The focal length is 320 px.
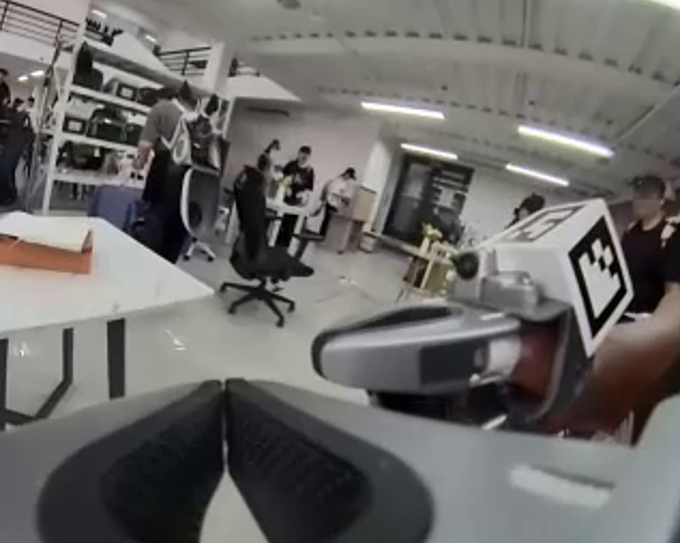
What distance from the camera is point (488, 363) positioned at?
17.1 cm

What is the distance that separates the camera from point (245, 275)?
2342 mm

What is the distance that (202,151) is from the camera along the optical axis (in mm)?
2041

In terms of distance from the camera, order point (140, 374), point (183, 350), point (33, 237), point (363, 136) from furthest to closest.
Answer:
point (363, 136), point (183, 350), point (140, 374), point (33, 237)

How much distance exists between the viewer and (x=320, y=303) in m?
3.325

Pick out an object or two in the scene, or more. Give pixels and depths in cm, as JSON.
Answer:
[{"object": "notebook", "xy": [39, 235], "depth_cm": 49.2}]

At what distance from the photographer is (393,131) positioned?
5919 millimetres

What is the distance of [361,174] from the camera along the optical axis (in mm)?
5649

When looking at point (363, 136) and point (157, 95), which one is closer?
point (157, 95)

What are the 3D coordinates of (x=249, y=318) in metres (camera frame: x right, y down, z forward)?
(-0.670, 0.376, 2.438)

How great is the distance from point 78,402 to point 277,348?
4.387 feet

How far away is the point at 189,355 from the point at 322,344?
1.790 m

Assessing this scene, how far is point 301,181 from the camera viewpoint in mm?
4446

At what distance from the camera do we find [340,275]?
4584mm

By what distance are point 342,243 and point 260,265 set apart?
387.9cm

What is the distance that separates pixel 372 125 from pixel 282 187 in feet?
8.239

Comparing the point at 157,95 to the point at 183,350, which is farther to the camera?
the point at 157,95

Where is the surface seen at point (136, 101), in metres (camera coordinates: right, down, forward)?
(-1.808, -1.607, 2.329)
